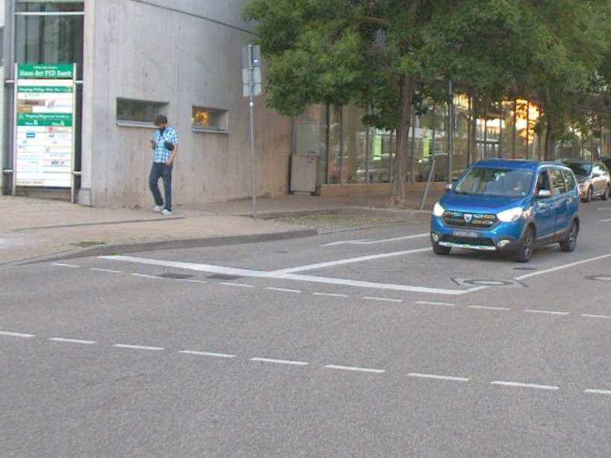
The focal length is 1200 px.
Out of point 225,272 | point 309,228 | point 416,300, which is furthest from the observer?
point 309,228

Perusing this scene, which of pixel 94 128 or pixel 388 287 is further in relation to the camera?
pixel 94 128

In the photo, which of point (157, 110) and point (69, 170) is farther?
point (157, 110)

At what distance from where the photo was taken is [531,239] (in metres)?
20.6

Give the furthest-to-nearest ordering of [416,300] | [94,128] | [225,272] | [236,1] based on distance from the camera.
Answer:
[236,1]
[94,128]
[225,272]
[416,300]

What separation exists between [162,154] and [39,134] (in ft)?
8.21

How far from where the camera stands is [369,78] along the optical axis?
29.0 meters

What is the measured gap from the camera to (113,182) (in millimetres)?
24733

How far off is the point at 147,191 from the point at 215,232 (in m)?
3.32

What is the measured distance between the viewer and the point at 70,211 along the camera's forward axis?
2337cm

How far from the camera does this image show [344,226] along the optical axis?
90.3 feet

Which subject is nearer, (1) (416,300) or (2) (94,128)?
(1) (416,300)

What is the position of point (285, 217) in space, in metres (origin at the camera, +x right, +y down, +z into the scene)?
(-0.47, -0.26, 27.91)

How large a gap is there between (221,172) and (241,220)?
4.03 m

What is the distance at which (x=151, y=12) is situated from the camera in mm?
25751

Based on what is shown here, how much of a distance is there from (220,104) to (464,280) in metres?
12.6

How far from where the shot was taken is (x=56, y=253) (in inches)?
718

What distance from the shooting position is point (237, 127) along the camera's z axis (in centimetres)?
3012

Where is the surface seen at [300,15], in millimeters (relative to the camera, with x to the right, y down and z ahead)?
(-120, -4636, 27278)

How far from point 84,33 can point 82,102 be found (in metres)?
4.39

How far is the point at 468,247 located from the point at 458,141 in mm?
28625

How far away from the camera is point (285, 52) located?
94.5 ft

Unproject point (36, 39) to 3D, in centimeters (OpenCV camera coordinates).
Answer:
(-583, -392, 2622)
